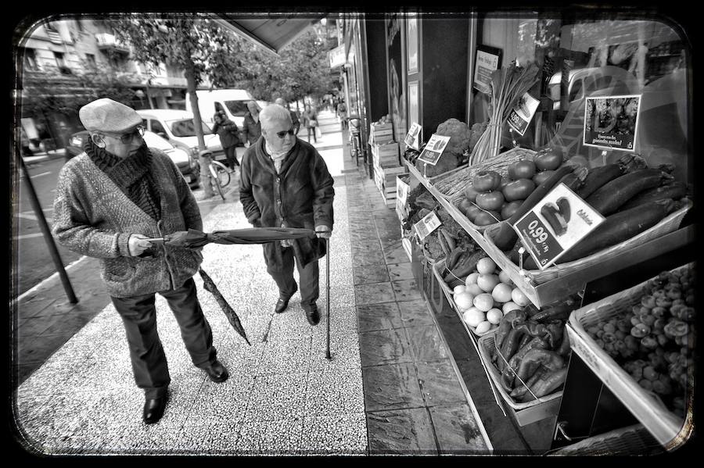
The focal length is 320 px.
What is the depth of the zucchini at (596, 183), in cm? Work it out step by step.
Edge pixels: (575, 192), (618, 164)
True size ~ 24.0 cm
Size in the image = sqrt((618 - 575)**2 + (192 - 164)**2) = 51 px
Depth = focal length * true size / size in the image = 320 * 24.0 / 51 = 150.6 cm
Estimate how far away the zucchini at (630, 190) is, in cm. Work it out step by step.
Edge pixels: (594, 208), (660, 169)
True size ~ 33.4 cm
Size in the image = sqrt((660 - 594)**2 + (208 - 169)**2) = 77 px
Depth = focal length * true size / size in the image = 320 * 33.4 / 77 = 138.8 cm
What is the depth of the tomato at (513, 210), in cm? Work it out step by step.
Edge pixels: (502, 218), (522, 201)
True size ~ 15.0 cm
Size in the image = sqrt((522 - 502)**2 + (218 - 201)**2) = 26 px
Depth = focal length * true size / size in the image = 320 * 15.0 / 26 = 184.6 cm
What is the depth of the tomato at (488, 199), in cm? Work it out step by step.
Edge pixels: (475, 201), (504, 201)
True size ~ 16.9 cm
Size in the image = 504 - 475 = 29 px
Depth = focal length * true size / size in the image = 320 * 16.9 / 29 = 186.5 cm
